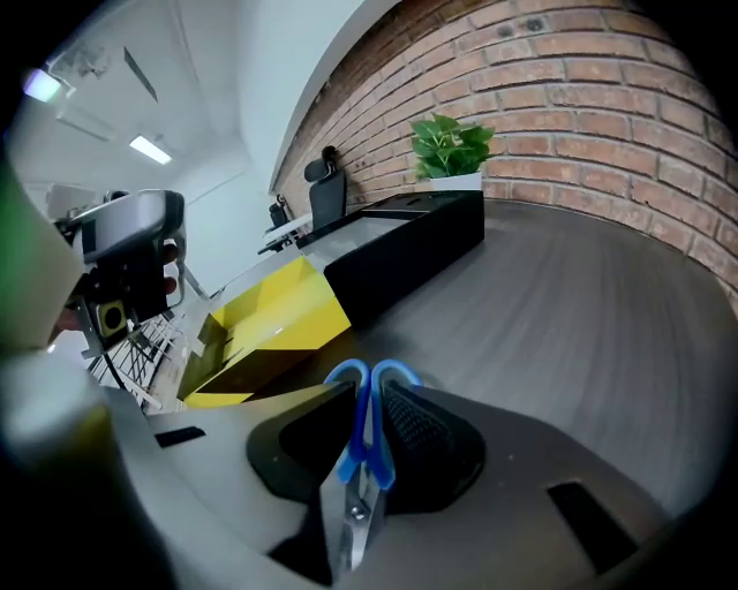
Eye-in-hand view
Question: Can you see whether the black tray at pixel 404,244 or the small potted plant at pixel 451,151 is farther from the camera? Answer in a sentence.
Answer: Comparing how far the black tray at pixel 404,244 and the small potted plant at pixel 451,151 are from the camera, the farther is the small potted plant.

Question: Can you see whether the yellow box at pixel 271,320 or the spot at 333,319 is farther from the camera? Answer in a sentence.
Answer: Comparing how far the yellow box at pixel 271,320 and the spot at 333,319 are from the camera, the farther is the yellow box at pixel 271,320.

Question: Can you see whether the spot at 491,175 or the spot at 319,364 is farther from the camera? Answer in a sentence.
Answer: Comparing how far the spot at 491,175 and the spot at 319,364 are from the camera, the farther is the spot at 491,175.

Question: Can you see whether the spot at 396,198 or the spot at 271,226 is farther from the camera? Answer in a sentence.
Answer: Comparing how far the spot at 396,198 and the spot at 271,226 are from the camera, the farther is the spot at 271,226.

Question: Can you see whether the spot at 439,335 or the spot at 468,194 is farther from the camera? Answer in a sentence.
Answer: Comparing how far the spot at 439,335 and the spot at 468,194 are from the camera, the farther is the spot at 468,194.

